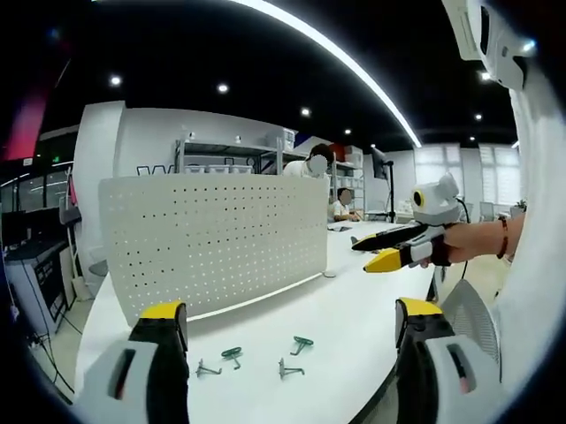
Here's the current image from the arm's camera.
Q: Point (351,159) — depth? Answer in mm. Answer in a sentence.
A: The distance between the lens and point (351,159) is 4812 millimeters.
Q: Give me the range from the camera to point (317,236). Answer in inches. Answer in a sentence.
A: Point (317,236) lies at roughly 26.7 inches from the camera.
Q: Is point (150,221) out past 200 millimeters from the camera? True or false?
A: True.
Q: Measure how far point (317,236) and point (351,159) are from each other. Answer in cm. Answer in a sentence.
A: In the real scene, point (317,236) and point (351,159) are separated by 475.3 centimeters, point to point.
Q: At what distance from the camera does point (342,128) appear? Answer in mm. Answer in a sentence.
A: Point (342,128) is at a depth of 4379 millimeters.
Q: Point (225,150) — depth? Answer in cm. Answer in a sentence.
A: From where the picture was taken, point (225,150) is about 256.9 centimeters away.
